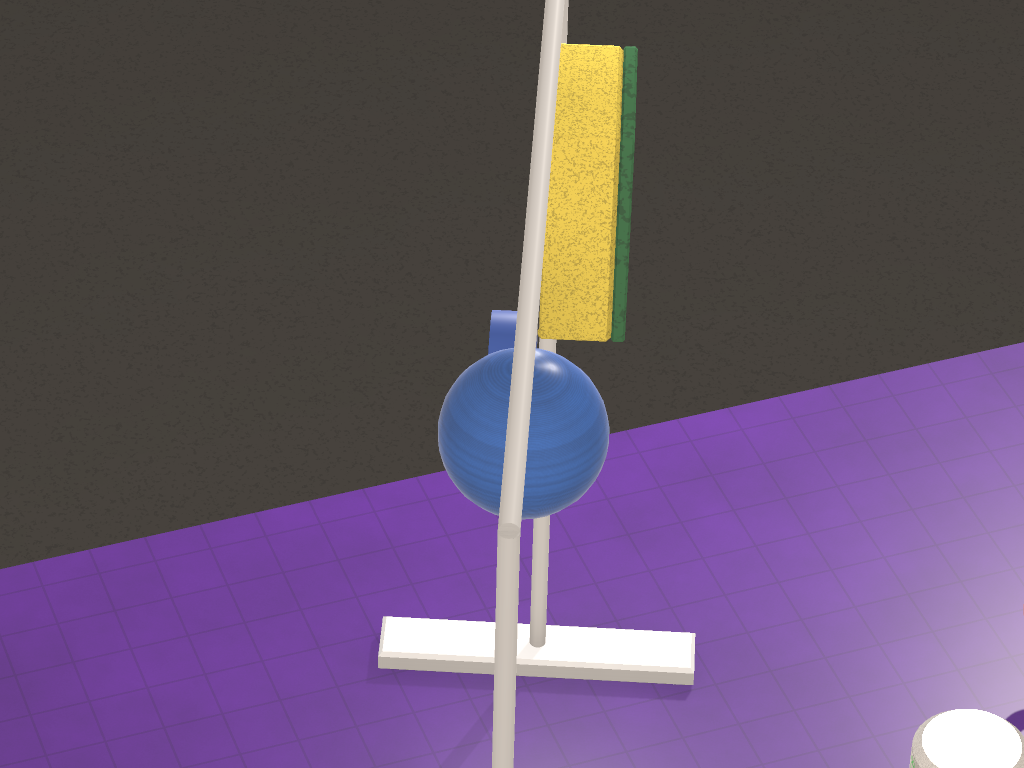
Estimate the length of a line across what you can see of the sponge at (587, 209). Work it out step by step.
Real size ≈ 12.7 cm
Edges: (581, 339), (596, 45)
Apparent size = √((596 − 581)² + (339 − 45)²) = 294 px
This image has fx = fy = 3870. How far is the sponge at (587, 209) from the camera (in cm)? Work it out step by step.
Distance = focal length × real size ÷ apparent size = 3870 × 12.7 ÷ 294 = 167.2 cm
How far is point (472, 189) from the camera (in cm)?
352.7
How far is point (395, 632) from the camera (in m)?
1.97
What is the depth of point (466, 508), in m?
2.06
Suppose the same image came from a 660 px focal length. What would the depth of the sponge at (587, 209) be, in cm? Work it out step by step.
Distance = focal length × real size ÷ apparent size = 660 × 12.7 ÷ 294 = 28.5 cm
